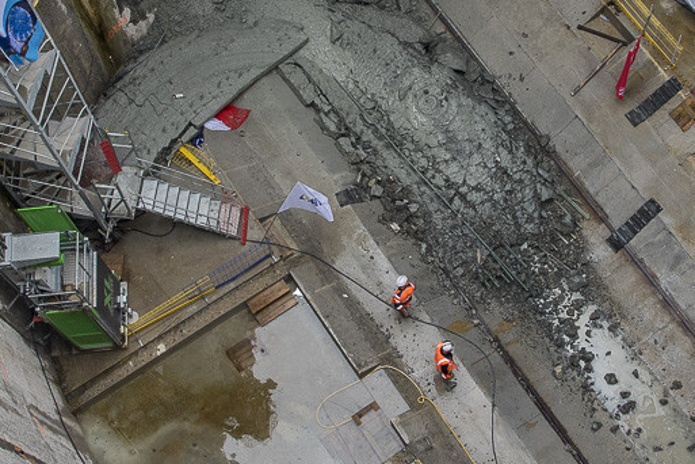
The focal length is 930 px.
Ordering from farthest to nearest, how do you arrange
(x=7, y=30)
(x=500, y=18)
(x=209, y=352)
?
(x=500, y=18), (x=209, y=352), (x=7, y=30)

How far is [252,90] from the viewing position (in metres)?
12.4

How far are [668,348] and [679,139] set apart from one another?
9.34 feet

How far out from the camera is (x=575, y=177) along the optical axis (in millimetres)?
12081

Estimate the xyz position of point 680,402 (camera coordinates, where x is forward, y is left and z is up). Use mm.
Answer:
(10838, -3985, -2033)

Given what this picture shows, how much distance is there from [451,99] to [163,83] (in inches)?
147

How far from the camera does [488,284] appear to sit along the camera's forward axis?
11.5m

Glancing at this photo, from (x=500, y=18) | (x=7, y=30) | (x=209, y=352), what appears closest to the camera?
(x=7, y=30)

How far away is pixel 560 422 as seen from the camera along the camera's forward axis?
10795 millimetres

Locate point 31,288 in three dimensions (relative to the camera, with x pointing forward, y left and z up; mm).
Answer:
(10000, 3181, -559)

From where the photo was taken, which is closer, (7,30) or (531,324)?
(7,30)

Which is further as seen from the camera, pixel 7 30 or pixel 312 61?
pixel 312 61

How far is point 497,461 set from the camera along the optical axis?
10528 millimetres

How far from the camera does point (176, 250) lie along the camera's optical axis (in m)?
11.5

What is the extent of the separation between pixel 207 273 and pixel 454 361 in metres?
3.11

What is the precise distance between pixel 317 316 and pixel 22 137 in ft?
12.5

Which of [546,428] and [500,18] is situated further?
[500,18]

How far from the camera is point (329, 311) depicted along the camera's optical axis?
11.2 meters

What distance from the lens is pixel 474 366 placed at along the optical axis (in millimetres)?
11075

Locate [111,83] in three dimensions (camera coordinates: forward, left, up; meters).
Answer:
(12.39, 3.00, 1.93)

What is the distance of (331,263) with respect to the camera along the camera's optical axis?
453 inches

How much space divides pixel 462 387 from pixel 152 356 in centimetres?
357

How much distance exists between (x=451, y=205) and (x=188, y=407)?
157 inches
